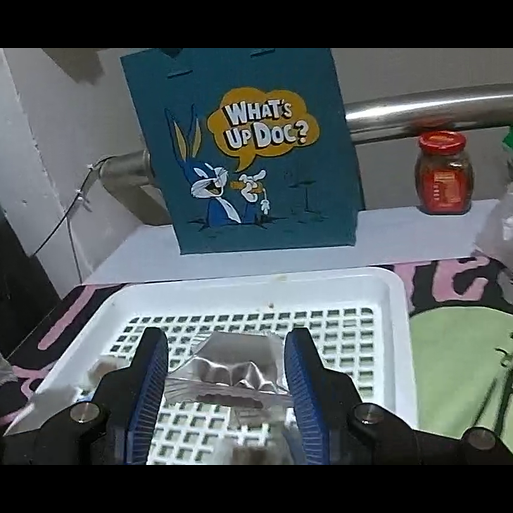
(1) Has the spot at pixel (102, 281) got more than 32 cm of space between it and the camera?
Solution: Yes
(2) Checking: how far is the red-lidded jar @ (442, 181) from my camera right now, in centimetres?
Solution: 44.6
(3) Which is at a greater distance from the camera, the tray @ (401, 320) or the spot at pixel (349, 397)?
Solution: tray @ (401, 320)
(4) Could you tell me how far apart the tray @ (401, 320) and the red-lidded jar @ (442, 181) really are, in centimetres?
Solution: 24.5
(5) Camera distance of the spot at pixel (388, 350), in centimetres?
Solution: 28.7
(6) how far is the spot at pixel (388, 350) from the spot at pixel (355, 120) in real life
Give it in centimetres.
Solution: 33.7
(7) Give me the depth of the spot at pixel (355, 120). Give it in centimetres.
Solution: 50.0
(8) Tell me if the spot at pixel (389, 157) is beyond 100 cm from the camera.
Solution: Yes
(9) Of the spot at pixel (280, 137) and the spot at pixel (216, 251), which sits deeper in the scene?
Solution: spot at pixel (216, 251)
